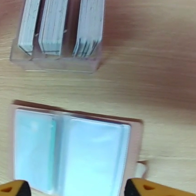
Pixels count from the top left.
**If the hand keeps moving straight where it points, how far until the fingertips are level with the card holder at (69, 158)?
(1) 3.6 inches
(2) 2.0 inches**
1

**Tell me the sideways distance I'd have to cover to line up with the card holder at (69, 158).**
0.4 inches to the left

